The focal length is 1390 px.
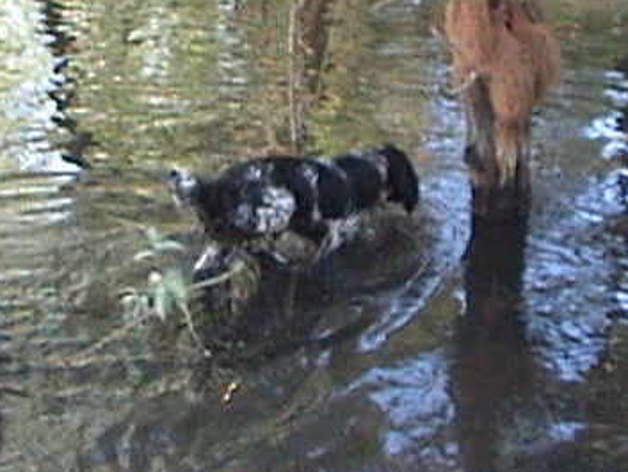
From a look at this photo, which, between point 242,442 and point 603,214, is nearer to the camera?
point 242,442

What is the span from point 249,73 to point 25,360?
4.94 meters

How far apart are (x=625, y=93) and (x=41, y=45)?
4.78 m

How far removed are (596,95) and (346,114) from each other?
186 cm

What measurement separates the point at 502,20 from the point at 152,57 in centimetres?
465

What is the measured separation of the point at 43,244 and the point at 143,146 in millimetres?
1792

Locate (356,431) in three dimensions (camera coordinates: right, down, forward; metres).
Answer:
(0.16, 0.76, 5.45)

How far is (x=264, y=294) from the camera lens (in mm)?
6749

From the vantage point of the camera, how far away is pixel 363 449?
210 inches

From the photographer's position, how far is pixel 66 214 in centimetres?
761

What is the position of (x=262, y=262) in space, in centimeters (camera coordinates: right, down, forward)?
(-25, 13, 684)

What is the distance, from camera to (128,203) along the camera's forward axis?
25.5 feet

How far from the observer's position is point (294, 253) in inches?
274

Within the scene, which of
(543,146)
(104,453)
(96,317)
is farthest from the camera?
(543,146)

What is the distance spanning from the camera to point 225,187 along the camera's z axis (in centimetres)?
660

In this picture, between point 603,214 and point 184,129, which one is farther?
point 184,129

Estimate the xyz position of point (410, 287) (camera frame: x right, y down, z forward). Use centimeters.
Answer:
(46, 25, 680)

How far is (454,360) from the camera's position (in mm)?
6083

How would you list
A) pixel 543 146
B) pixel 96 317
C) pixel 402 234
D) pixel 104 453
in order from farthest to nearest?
pixel 543 146, pixel 402 234, pixel 96 317, pixel 104 453

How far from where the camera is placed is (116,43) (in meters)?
11.5

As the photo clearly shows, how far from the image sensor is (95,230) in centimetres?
737

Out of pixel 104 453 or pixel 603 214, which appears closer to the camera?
pixel 104 453

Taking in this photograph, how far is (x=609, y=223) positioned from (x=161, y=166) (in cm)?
267
